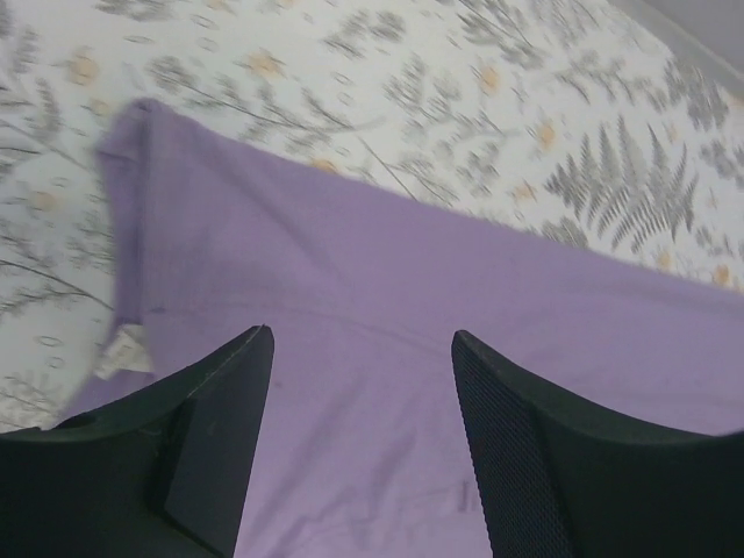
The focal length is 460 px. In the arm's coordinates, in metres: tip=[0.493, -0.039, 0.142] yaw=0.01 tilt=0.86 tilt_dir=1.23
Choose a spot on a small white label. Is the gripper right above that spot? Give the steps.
Small white label: pixel (124, 353)
Where the gripper would land: (281, 297)
Gap right in the image: about -0.083 m
Gap up in the image: about -0.027 m
Image right, in the arm's axes = (cos(yaw), sin(yaw)) = (cos(0.01), sin(0.01)) = (1.000, 0.010)
Image up, in the arm's axes = (-sin(yaw), cos(yaw)) = (-0.010, 1.000)
Move = gap right * image right + gap up * image up = -0.083 * (1.000, 0.010) + (-0.027) * (-0.010, 1.000) = (-0.083, -0.028) m
Target = tip + move = (0.493, -0.039) + (-0.083, -0.028) = (0.410, -0.067) m
Distance to move = sqrt((-0.083)^2 + (-0.028)^2) = 0.088 m
Lined up (within 0.02 m)? 0.088 >= 0.02, so no
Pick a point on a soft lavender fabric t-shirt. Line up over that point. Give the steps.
Soft lavender fabric t-shirt: pixel (238, 237)
Where the gripper would land: (281, 297)
Gap right in the image: about -0.024 m
Gap up in the image: about 0.034 m
Image right, in the arm's axes = (cos(yaw), sin(yaw)) = (cos(0.01), sin(0.01)) = (1.000, 0.010)
Image up, in the arm's axes = (-sin(yaw), cos(yaw)) = (-0.010, 1.000)
Move = gap right * image right + gap up * image up = -0.024 * (1.000, 0.010) + 0.034 * (-0.010, 1.000) = (-0.024, 0.034) m
Target = tip + move = (0.493, -0.039) + (-0.024, 0.034) = (0.469, -0.005) m
Distance to move = sqrt((-0.024)^2 + 0.034^2) = 0.042 m
Lined up before the move (within 0.02 m)? 0.042 >= 0.02, so no
